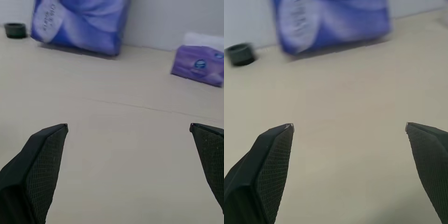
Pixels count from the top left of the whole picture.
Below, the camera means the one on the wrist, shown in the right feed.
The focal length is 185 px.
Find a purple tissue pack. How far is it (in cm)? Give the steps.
Pixel: (331, 21)
Endpoints: (276, 27), (390, 27)
Apparent size = 390 - 276 = 114 px
Actual size ~ 25.1 cm
Distance = focal length * actual size / apparent size = 185 * 25.1 / 114 = 40.7 cm
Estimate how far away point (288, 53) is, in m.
0.410
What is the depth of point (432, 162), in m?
0.077
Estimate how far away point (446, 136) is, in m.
0.073
